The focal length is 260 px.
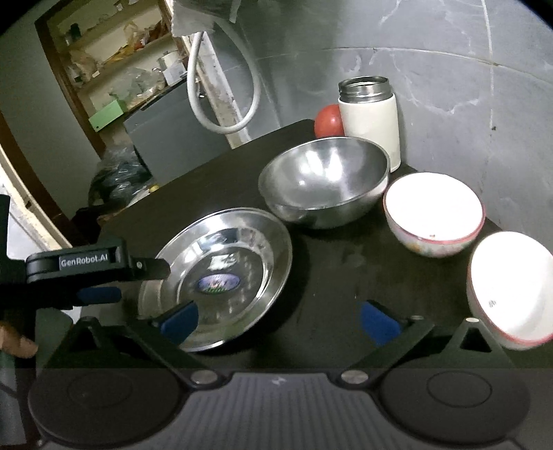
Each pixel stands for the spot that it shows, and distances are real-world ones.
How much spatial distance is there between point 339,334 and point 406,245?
83mm

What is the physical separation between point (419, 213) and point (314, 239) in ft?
0.329

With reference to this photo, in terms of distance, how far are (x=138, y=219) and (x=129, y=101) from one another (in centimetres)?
162.0

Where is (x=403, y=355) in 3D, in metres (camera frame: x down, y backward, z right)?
(0.034, -0.062, 0.036)

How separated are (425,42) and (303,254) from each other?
0.234 m

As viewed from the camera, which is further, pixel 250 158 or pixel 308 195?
pixel 250 158

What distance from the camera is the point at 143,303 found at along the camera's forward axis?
0.714ft

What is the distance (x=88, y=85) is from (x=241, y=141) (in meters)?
1.609

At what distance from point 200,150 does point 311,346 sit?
1036 mm

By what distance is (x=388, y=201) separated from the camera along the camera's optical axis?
0.192m

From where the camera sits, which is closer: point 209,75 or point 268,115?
point 209,75

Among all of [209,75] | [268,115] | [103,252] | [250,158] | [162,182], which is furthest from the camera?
[162,182]

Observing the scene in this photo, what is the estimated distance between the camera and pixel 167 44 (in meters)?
1.324

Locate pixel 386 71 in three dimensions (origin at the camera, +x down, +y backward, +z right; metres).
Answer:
(-0.185, -0.222, 0.118)

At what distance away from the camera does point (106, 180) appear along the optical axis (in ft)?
4.348

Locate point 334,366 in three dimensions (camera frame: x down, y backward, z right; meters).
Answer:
(0.085, -0.152, 0.036)

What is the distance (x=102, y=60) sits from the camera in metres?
1.197

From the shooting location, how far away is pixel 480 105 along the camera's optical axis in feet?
0.459

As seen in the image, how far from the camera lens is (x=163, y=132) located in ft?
2.956

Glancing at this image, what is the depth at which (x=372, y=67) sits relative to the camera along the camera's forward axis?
23.8cm

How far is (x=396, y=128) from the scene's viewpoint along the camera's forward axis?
244mm

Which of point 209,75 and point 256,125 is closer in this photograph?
point 209,75

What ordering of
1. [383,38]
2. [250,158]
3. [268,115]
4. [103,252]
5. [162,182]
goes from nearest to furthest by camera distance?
[103,252], [383,38], [250,158], [268,115], [162,182]
